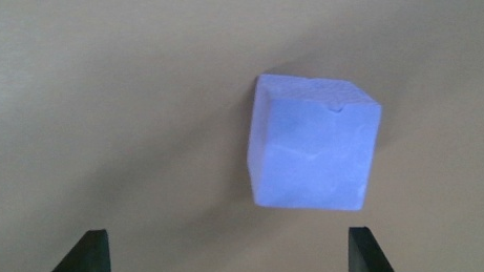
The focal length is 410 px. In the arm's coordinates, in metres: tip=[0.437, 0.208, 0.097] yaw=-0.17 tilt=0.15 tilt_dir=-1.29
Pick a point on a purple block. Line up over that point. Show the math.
Purple block: at (314, 126)
Going straight down, the gripper lands at: (229, 138)
Gap right in the image: about 0.043 m
Gap up in the image: about 0.026 m
Image right, in the arm's axes = (cos(yaw), sin(yaw)) = (cos(-0.17), sin(-0.17)) = (0.986, -0.169)
Image up, in the arm's axes = (-sin(yaw), cos(yaw)) = (0.169, 0.986)
Move = gap right * image right + gap up * image up = 0.043 * (0.986, -0.169) + 0.026 * (0.169, 0.986) = (0.047, 0.018) m
New position = tip + move = (0.437, 0.208) + (0.047, 0.018) = (0.484, 0.226) m
Length of the move = sqrt(0.047^2 + 0.018^2) = 0.050 m
Lined up before the move (within 0.02 m)? 0.050 >= 0.02, so no
